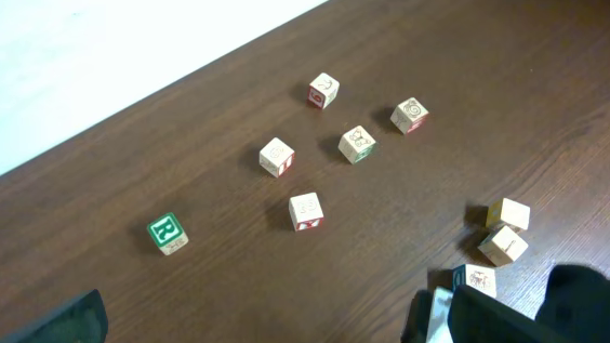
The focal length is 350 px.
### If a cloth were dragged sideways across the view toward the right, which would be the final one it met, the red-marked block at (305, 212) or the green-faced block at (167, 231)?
the red-marked block

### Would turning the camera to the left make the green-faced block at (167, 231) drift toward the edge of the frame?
no

